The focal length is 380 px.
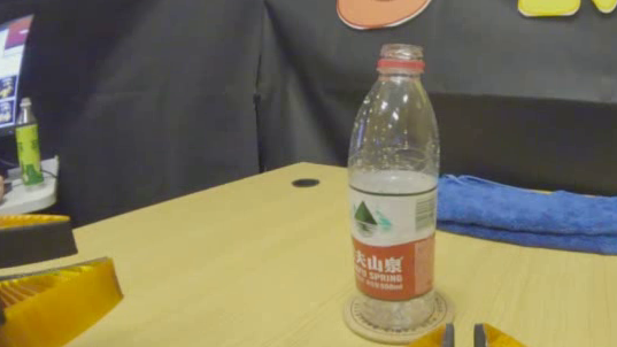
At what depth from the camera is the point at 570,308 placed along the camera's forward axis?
0.234 m

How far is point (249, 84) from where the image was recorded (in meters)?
0.908

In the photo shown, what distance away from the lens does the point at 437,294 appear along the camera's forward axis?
0.298 m

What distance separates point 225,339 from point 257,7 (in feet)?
2.874

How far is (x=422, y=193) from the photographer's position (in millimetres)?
213

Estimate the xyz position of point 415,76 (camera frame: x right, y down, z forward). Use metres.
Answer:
(0.062, -0.067, 0.209)

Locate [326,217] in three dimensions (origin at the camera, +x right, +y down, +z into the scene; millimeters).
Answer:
(25, 72, 536)

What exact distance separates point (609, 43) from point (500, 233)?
0.396 metres

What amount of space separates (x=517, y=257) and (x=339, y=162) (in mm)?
546

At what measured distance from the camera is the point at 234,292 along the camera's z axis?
34.3cm

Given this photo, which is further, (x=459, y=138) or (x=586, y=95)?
(x=459, y=138)

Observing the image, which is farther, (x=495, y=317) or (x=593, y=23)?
(x=593, y=23)

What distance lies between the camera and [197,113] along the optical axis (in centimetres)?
89.2

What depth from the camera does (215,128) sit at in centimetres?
88.7

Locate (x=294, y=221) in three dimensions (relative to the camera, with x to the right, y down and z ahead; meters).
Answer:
(-0.022, 0.076, 0.531)

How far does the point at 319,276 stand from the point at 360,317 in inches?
3.63

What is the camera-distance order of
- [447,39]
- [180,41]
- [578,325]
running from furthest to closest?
[180,41]
[447,39]
[578,325]

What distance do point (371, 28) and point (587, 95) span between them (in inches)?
18.41

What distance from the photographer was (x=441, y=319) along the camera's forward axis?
25.7cm

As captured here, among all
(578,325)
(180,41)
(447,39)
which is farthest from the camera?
(180,41)

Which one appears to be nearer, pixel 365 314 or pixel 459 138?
pixel 365 314

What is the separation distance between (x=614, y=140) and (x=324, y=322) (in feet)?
1.710

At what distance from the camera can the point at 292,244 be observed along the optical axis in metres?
0.452
